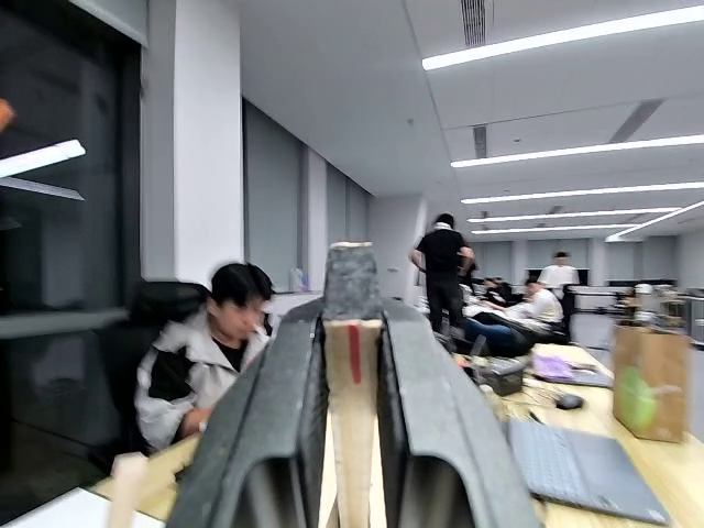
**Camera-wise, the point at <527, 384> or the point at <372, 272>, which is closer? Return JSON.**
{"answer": "point at <372, 272>"}

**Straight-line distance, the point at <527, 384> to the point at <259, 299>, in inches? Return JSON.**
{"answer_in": 41.4}

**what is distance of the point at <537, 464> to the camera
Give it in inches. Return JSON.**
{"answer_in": 27.5}

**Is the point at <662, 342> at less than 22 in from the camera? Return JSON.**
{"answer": false}

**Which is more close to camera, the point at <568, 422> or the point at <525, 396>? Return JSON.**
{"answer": "point at <568, 422>"}

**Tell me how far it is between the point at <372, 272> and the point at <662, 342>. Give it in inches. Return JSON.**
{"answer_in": 43.2}

